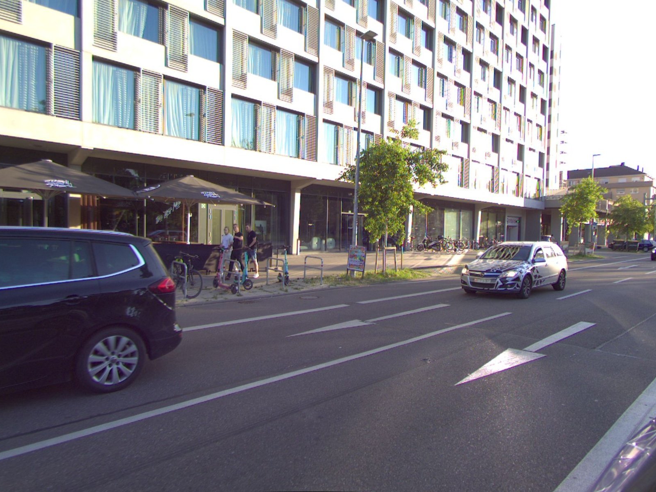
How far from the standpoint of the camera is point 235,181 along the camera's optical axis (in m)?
21.2

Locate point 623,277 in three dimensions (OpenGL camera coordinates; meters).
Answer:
(11.22, -1.14, -15.89)

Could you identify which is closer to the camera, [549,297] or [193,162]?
[549,297]

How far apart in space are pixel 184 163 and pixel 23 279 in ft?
51.8

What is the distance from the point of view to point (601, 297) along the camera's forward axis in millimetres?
10635

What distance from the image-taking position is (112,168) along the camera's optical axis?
17104 mm

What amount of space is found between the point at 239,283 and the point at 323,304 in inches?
112

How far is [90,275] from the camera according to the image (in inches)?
156

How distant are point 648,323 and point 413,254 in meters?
18.3

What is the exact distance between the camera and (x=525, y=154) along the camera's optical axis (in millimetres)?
42075

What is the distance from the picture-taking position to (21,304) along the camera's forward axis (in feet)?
11.3

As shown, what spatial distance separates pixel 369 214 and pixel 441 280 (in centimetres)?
351

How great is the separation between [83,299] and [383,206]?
1243 cm

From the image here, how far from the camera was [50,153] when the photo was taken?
1551cm

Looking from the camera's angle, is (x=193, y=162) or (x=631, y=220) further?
(x=631, y=220)

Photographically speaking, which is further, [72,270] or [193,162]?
[193,162]

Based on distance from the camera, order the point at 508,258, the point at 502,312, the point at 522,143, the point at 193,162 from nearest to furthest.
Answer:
the point at 502,312 < the point at 508,258 < the point at 193,162 < the point at 522,143

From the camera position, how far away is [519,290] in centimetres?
1078

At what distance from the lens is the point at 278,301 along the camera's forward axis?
10040mm

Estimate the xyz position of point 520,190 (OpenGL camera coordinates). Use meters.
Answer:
(19.28, 5.36, -41.62)

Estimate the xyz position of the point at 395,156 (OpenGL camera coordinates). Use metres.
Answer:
(2.67, 3.39, -16.08)

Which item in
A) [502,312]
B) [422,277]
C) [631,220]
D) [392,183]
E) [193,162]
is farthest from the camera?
[631,220]

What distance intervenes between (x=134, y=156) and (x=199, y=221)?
4.38 m
